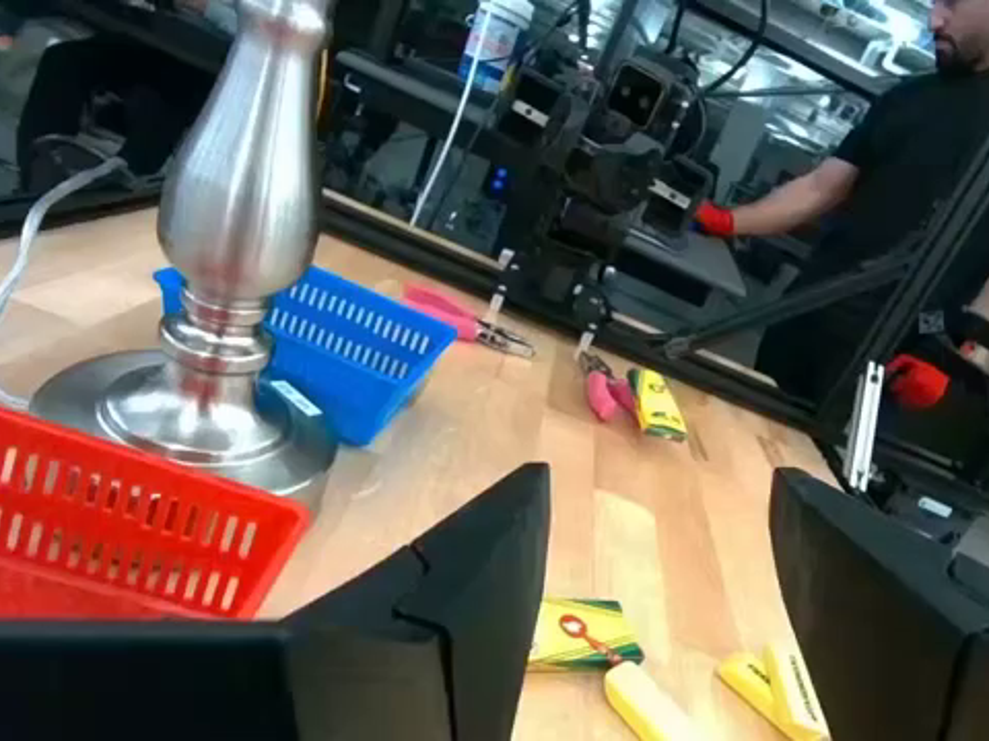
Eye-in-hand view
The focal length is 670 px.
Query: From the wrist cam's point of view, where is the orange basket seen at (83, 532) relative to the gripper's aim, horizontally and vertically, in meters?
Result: 0.201 metres to the left, then 0.082 metres down
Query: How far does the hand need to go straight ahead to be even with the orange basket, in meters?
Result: 0.113 metres
